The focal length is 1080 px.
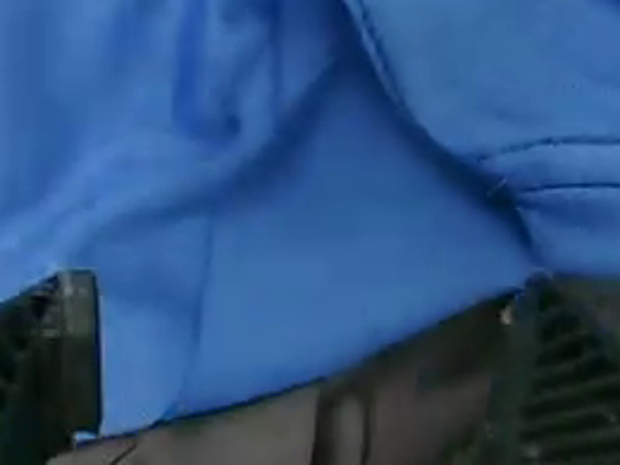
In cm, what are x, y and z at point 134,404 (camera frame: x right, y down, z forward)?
(-3.1, 3.0, 19.3)

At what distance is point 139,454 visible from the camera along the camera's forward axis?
0.201 meters

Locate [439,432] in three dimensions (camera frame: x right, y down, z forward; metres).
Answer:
(0.024, 0.037, 0.214)

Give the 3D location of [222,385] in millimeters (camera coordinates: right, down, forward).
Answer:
(-15, 27, 192)

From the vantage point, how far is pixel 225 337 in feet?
0.625

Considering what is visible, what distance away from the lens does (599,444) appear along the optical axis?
103mm

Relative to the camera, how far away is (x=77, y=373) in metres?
0.119

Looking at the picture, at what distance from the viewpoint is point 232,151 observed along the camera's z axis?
0.189 metres

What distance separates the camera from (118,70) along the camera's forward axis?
183 millimetres

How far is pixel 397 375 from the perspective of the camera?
0.676 ft

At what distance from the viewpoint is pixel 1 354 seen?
4.42 inches

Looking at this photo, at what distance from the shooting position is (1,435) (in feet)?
0.329
